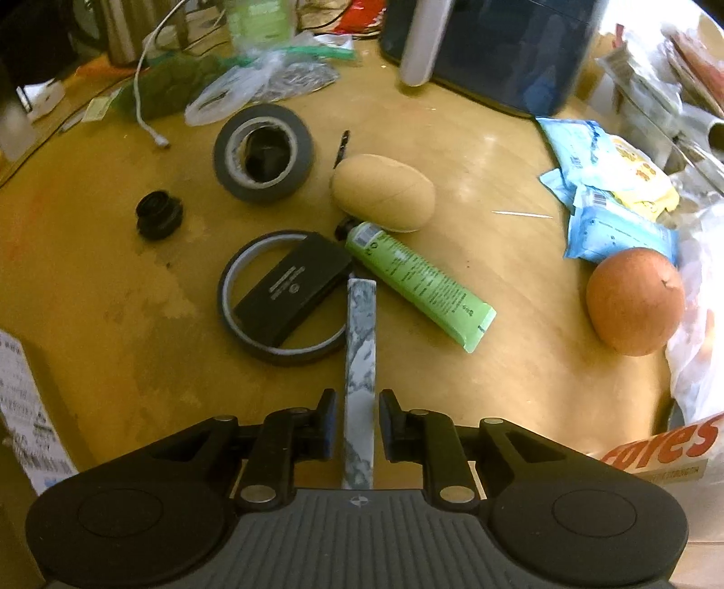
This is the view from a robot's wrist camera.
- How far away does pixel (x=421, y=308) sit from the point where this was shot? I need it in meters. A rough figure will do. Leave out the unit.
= 0.20
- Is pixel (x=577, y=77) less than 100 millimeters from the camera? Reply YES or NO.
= NO
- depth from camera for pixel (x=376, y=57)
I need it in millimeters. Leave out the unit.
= 368
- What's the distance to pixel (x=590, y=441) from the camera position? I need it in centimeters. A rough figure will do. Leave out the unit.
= 18
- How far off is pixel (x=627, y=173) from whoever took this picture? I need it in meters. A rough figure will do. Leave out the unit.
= 0.24
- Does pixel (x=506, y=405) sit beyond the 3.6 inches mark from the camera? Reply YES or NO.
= YES
